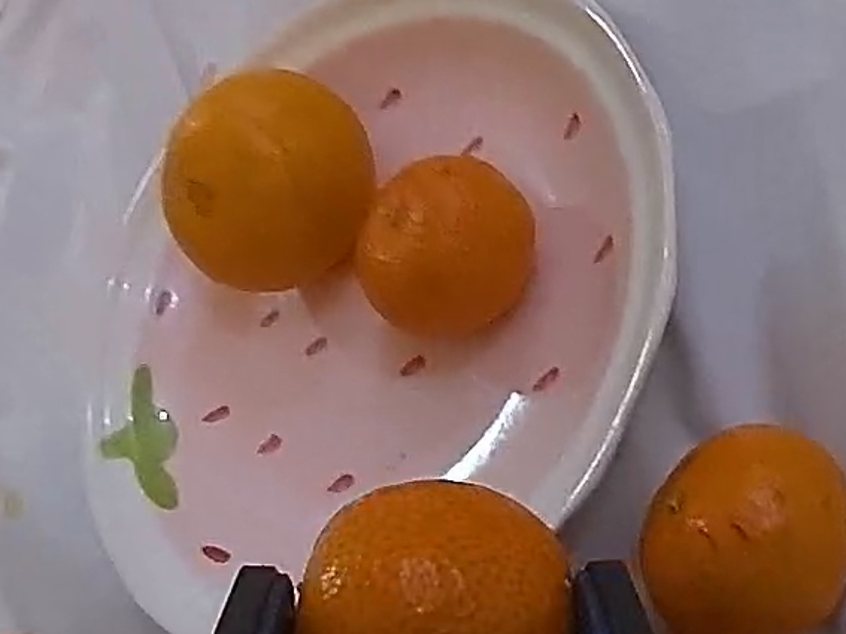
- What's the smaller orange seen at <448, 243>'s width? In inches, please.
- The smaller orange seen at <448, 243>: about 1.7 inches.
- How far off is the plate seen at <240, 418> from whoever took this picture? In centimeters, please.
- The camera is 27.5 centimeters from the plate seen at <240, 418>.
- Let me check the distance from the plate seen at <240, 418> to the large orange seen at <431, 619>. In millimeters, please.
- Around 173 millimeters.
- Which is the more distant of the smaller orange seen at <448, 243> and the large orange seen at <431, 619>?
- The smaller orange is further away.
